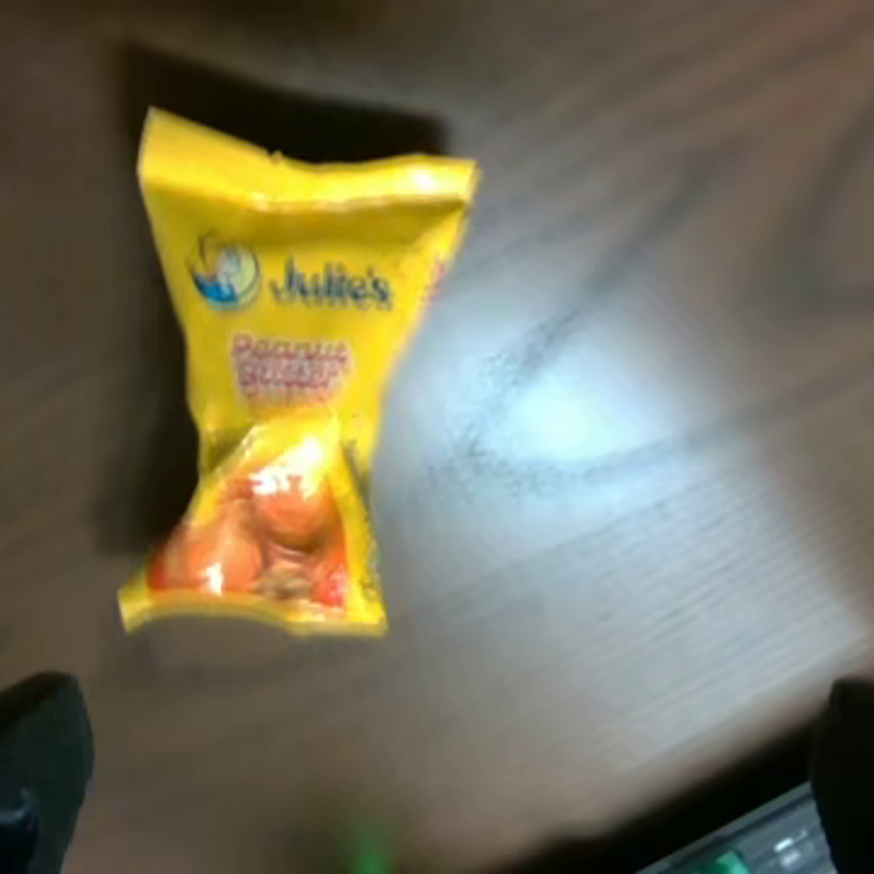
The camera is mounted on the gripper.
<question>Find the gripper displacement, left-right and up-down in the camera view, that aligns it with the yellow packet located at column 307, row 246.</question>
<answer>26 millimeters left, 39 millimeters up.</answer>
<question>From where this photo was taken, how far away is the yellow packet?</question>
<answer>Approx. 152 millimeters.</answer>
